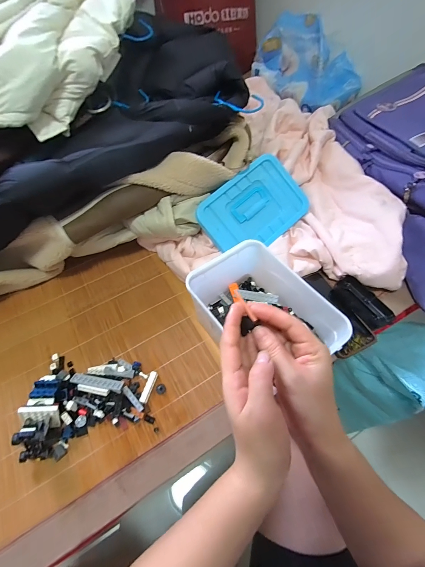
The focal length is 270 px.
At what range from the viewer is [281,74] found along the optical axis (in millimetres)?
849

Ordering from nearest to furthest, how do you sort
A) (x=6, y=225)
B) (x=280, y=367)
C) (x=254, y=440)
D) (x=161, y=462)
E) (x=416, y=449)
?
1. (x=254, y=440)
2. (x=280, y=367)
3. (x=161, y=462)
4. (x=6, y=225)
5. (x=416, y=449)

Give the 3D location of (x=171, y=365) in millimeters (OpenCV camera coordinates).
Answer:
(-70, 138, 449)

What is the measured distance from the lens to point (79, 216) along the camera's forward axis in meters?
0.46

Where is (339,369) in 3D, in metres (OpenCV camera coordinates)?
(0.292, 0.198, 0.612)

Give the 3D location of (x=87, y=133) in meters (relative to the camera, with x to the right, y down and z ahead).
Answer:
(-0.227, -0.273, 0.483)

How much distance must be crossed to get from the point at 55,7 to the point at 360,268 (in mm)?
666

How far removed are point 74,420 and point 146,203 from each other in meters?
0.37

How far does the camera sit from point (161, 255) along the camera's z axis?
0.54 meters

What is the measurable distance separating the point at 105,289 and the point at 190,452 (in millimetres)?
333

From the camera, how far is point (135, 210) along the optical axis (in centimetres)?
48.7

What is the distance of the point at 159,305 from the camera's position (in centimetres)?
51.5

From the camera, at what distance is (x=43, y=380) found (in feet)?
1.32

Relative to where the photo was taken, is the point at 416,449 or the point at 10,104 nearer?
the point at 10,104

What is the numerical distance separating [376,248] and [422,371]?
0.22 m

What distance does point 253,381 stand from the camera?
23.4cm

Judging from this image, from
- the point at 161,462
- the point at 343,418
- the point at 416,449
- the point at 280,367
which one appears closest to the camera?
the point at 280,367

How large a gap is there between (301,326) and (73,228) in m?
0.41

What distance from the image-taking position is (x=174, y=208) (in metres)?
0.49

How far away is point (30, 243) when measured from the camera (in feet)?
1.59

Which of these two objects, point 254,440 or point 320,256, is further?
point 320,256

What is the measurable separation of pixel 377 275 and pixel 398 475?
694mm
